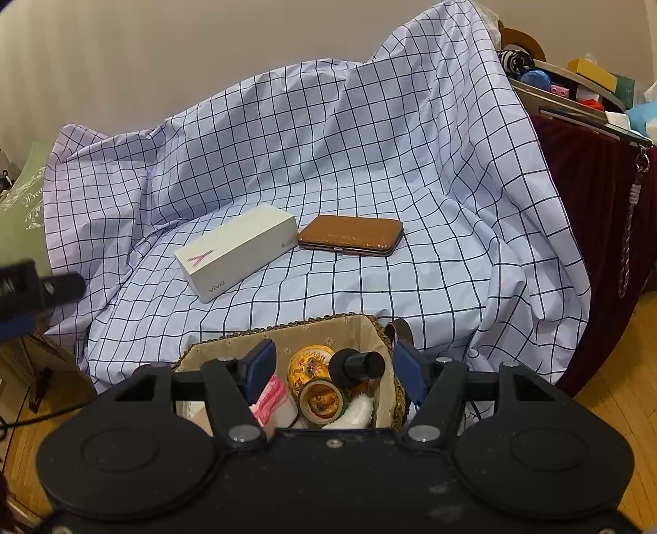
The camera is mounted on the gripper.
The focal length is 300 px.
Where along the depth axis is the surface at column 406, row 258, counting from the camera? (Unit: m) 0.381 m.
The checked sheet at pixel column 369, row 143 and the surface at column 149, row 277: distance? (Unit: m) 0.478 m.
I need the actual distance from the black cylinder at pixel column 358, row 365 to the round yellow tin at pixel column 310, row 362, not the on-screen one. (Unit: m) 0.065 m.
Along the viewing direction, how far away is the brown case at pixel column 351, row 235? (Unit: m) 0.428 m.
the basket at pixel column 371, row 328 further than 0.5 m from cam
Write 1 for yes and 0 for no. 0
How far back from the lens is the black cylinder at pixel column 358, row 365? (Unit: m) 0.250 m.
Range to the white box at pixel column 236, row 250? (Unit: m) 0.396 m.
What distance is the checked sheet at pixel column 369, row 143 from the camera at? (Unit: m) 0.559 m.
